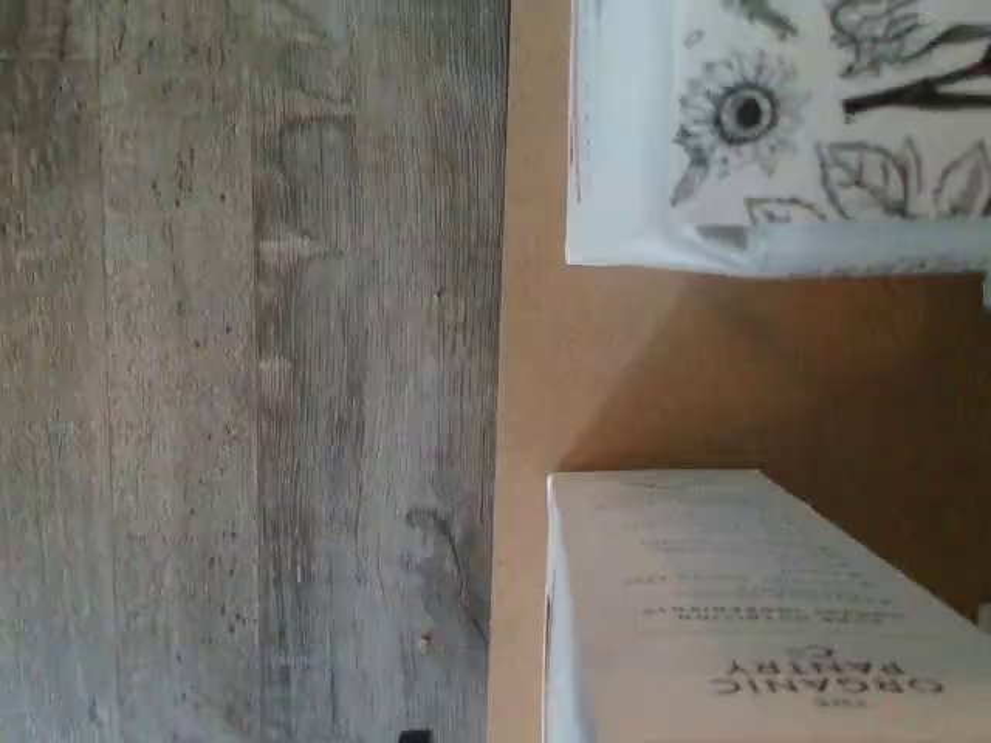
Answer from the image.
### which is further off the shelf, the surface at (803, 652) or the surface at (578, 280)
the surface at (803, 652)

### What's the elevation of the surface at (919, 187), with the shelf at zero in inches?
~7.3 inches

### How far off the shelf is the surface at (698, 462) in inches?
~0.0 inches

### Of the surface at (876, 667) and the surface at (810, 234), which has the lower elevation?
the surface at (876, 667)

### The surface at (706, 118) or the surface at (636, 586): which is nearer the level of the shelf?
the surface at (636, 586)

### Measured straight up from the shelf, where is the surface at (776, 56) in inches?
~7.2 inches

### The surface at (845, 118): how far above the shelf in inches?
~7.3 inches

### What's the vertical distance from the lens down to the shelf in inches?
~11.3 inches

